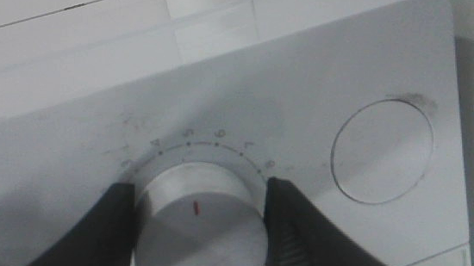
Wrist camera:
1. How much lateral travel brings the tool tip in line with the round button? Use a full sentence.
Lining my fingers up with the round button takes a sideways move of 5.8 cm right.
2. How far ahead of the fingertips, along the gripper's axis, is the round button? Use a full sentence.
Looking down the gripper's axis, the fingertips are behind the round button by 2.0 cm.
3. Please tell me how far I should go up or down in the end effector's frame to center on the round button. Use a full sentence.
In end-effector coordinates, the vertical delta from the gripper's pointing axis to the round button is 0.8 cm up.
